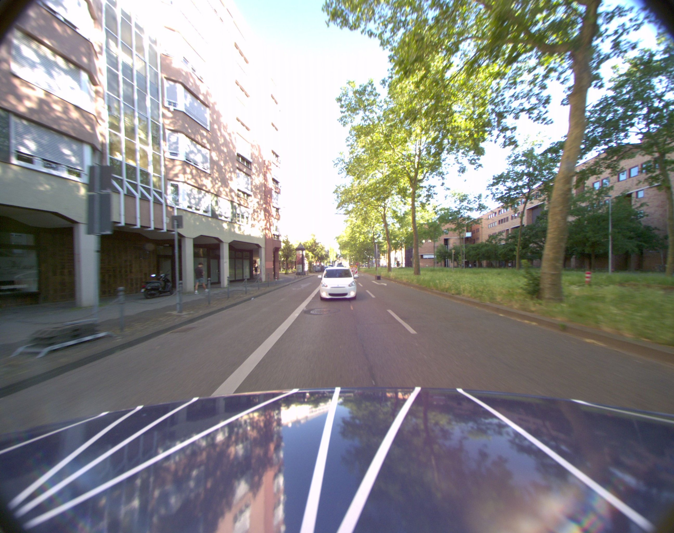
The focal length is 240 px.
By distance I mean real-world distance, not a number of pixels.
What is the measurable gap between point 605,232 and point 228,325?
128ft

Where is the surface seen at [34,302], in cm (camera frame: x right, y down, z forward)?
(-1203, 133, 936)

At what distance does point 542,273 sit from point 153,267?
1829 cm

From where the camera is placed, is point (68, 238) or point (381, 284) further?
point (381, 284)

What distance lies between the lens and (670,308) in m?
5.62

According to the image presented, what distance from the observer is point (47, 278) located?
9550 millimetres

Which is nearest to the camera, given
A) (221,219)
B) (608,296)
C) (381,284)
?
(608,296)

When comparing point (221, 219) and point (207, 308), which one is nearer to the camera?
point (207, 308)

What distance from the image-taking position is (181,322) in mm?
7041

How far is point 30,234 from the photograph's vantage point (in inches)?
357

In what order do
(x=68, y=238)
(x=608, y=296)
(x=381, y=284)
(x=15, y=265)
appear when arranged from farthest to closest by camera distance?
(x=381, y=284)
(x=68, y=238)
(x=15, y=265)
(x=608, y=296)

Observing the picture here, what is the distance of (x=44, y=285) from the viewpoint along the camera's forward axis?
9.45m

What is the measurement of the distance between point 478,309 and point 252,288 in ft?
45.5

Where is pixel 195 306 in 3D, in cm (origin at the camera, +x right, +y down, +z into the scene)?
(-586, 152, 967)

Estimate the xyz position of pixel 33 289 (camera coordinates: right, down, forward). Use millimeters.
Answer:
(-12089, 813, 9393)

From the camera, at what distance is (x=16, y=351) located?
4707mm

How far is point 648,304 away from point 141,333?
12.6 meters

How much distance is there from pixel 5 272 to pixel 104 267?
307cm

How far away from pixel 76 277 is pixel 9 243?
2.40 meters

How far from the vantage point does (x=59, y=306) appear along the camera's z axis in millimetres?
9738

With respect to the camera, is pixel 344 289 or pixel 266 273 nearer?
pixel 344 289

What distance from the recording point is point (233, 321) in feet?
25.0

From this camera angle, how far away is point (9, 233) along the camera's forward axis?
8.57m
